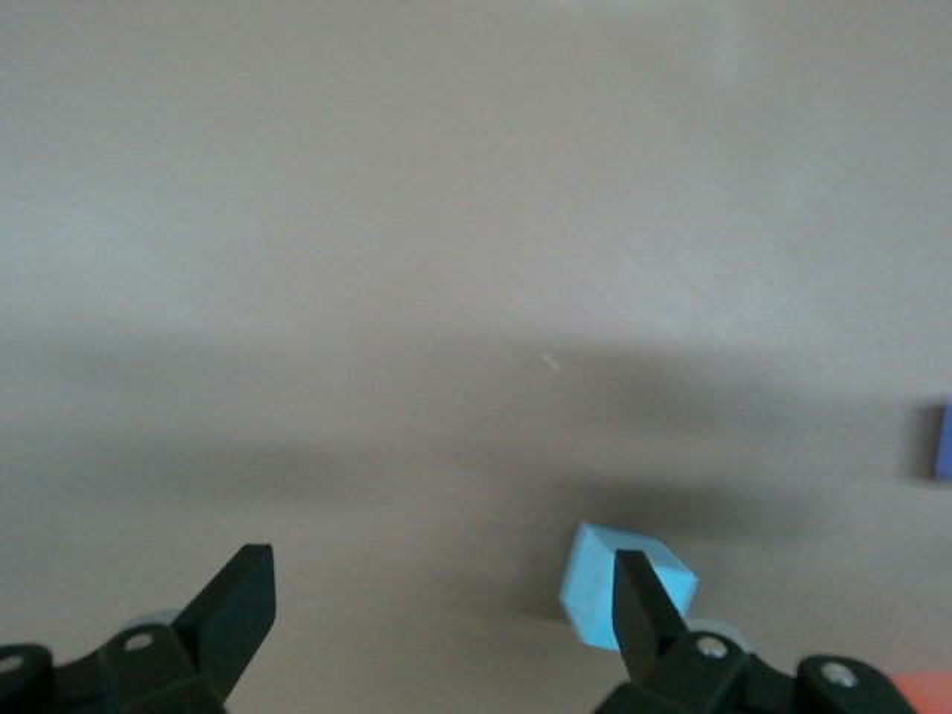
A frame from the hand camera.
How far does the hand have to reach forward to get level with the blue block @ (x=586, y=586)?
8 in
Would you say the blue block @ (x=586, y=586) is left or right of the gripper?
Right
